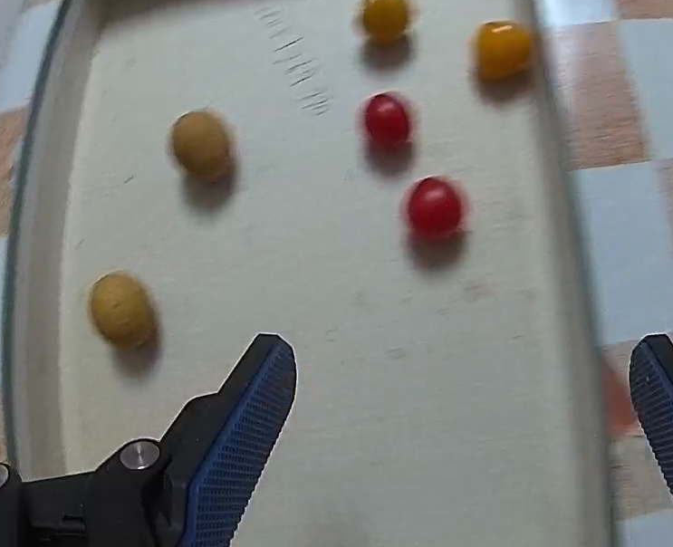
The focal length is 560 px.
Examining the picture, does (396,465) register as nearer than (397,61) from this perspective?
Yes

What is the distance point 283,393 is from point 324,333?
0.08m

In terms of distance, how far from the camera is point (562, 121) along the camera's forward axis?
160 mm

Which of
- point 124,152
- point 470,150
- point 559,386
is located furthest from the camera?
point 124,152

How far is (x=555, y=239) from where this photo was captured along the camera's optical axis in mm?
183

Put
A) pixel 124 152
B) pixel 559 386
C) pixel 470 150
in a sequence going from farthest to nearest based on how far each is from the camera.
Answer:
pixel 124 152
pixel 470 150
pixel 559 386

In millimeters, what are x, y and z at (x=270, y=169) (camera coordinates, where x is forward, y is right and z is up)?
(209, -26, 38)

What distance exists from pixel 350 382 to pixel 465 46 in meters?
0.14

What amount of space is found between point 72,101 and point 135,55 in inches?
1.46

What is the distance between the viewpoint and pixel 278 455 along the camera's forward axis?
19.1 cm

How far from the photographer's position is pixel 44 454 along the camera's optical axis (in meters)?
0.20

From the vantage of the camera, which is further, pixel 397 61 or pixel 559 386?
pixel 397 61

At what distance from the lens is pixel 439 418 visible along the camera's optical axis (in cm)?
18.2

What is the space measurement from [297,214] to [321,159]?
22mm

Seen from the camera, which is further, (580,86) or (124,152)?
(124,152)

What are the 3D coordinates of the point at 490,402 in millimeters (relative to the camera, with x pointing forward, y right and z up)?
(180, 50, -44)

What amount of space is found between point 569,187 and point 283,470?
0.14 meters

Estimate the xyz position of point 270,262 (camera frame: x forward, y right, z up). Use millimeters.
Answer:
(203, -24, 4)

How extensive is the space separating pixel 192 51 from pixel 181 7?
0.094 feet

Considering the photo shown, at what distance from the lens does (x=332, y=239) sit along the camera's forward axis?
200mm

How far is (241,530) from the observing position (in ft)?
0.62

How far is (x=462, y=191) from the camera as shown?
19.4cm

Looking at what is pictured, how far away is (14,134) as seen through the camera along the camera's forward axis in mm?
244
